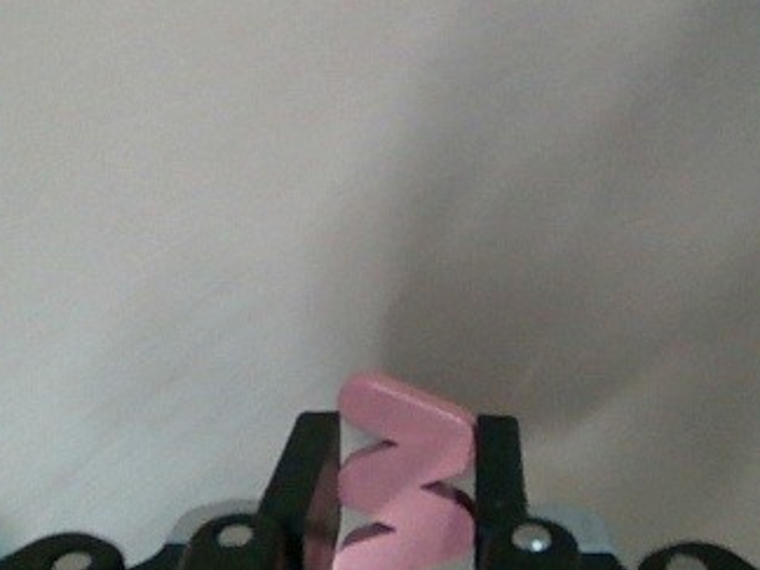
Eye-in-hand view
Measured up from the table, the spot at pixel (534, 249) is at 0 millimeters.
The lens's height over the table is 171 millimeters.
